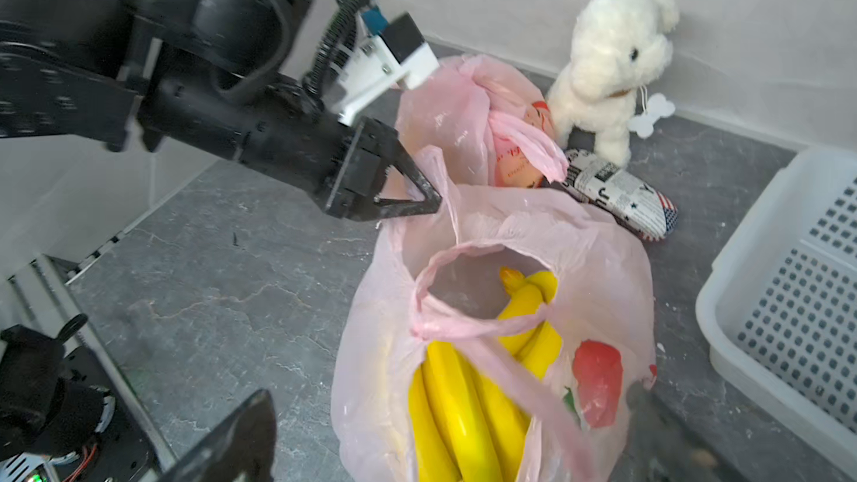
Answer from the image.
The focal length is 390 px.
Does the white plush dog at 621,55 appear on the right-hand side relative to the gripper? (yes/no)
Yes.
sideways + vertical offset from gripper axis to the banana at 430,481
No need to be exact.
Left 17 mm, down 152 mm.
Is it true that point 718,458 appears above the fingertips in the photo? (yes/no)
No.
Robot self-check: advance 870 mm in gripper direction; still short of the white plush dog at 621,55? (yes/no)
No.
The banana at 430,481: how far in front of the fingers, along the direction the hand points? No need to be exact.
66 mm.
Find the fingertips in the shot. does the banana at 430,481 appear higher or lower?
Lower.
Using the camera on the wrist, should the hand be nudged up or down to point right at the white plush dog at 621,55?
Up.
